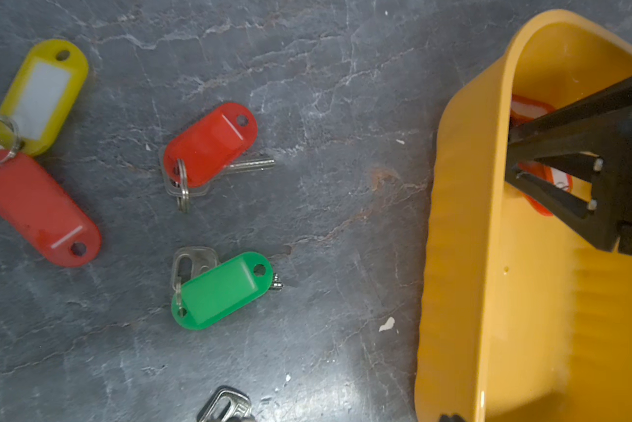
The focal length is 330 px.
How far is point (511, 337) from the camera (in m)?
0.23
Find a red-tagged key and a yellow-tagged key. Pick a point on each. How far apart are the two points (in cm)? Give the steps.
Red-tagged key: at (16, 185), depth ≈ 12.6 cm
Yellow-tagged key: at (52, 73), depth ≈ 13.3 cm
Difference in the image plane ≈ 4.4 cm
Depth difference = 13.3 − 12.6 = 0.7 cm
Total distance = √(difference in the image plane² + depth difference²) = √(4.4² + 0.7²) = 4.5 cm
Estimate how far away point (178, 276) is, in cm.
15.4
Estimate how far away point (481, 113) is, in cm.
15.9
